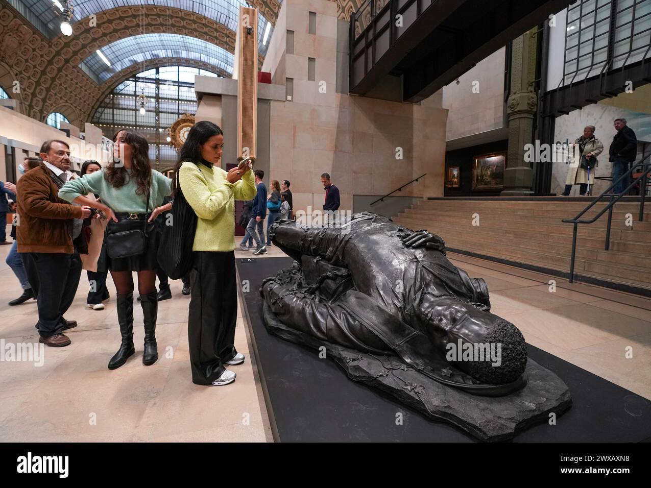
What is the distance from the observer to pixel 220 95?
1069 cm

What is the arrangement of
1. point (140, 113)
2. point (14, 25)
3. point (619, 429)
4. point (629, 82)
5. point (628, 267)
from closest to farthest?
point (619, 429) < point (628, 267) < point (629, 82) < point (14, 25) < point (140, 113)

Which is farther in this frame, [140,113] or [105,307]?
[140,113]

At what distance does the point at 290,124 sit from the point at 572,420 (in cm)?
1113

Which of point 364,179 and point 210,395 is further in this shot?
point 364,179

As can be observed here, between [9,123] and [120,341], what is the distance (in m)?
16.5

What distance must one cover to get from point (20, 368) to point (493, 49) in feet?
35.9

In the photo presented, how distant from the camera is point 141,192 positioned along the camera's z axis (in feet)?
7.86

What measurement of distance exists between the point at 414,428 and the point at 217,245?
1.47 metres

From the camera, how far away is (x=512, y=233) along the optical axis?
24.1 feet

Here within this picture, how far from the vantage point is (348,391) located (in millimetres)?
1884

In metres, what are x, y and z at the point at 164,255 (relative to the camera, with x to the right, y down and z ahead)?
(-0.98, 0.07, 2.04)

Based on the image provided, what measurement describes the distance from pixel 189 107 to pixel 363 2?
2646 cm

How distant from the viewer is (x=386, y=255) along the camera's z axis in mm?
2388

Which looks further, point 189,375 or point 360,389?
point 189,375

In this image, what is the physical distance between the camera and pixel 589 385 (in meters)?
2.00

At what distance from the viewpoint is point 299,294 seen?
8.93 feet

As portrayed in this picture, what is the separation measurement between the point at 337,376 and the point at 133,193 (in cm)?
190

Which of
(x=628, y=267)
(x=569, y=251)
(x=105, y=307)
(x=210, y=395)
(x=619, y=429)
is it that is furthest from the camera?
(x=569, y=251)

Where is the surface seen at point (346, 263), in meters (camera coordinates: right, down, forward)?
(0.17, 0.16, 2.77)

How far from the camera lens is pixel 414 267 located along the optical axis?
223cm

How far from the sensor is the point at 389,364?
1.95 metres

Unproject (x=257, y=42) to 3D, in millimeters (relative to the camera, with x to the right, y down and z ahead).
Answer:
(-2084, -6141, 10140)
